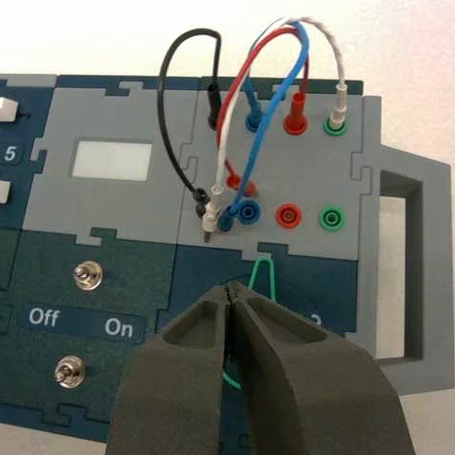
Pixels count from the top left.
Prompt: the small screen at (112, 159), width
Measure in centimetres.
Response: The small screen at (112, 159): about 2.5 centimetres.

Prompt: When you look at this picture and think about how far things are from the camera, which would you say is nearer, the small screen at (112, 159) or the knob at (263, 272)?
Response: The knob sits closer.

